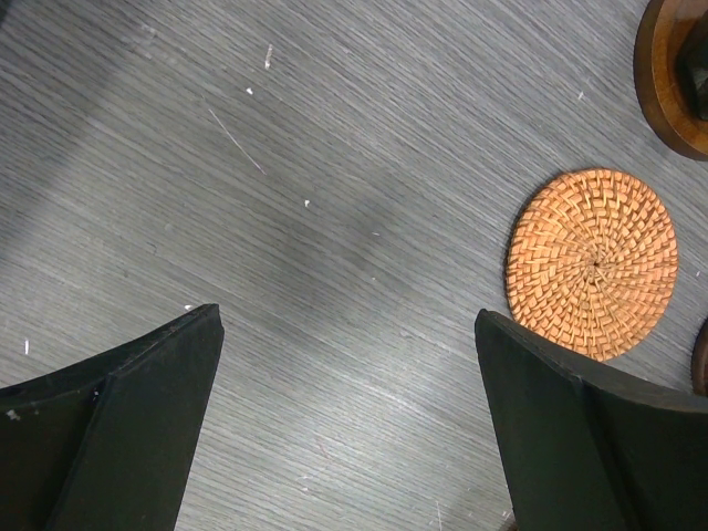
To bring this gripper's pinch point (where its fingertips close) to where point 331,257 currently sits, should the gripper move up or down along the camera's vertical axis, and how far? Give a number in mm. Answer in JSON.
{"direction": "up", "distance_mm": 22}

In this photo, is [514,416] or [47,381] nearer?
[47,381]

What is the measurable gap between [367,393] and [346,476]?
4.5 cm

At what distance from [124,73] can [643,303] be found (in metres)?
0.287

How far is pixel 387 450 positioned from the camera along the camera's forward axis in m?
0.227

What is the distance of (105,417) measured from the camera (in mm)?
79

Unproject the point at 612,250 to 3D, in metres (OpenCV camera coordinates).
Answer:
(0.141, -0.009, 0.235)

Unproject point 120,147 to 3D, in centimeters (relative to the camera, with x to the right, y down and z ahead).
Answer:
(-10.1, -5.2, 18.6)

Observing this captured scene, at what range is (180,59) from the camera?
187 millimetres

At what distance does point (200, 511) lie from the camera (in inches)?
8.27

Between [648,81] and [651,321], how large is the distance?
0.131 m

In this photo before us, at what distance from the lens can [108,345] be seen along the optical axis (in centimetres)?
19.3

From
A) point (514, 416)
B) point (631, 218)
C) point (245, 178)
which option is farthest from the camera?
point (631, 218)

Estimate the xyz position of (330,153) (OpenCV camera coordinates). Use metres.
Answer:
(-0.011, -0.054, 0.204)

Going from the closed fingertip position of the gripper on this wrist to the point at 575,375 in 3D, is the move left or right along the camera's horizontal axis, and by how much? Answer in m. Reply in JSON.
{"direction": "right", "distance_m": 0.047}

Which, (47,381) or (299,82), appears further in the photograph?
(299,82)

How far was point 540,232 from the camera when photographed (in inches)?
8.84

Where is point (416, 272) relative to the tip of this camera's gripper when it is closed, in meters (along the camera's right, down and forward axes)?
(0.033, -0.014, 0.070)

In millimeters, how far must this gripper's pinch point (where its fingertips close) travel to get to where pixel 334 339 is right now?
68

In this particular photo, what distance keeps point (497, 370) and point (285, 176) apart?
127 millimetres

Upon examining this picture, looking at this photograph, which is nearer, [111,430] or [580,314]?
[111,430]

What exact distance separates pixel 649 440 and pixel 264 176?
6.85 inches

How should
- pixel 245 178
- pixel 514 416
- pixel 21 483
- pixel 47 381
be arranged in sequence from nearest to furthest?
pixel 21 483 < pixel 47 381 < pixel 514 416 < pixel 245 178

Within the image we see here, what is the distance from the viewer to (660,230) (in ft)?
0.786

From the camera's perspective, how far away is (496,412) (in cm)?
12.8

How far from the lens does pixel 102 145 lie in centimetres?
18.4

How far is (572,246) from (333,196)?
0.428ft
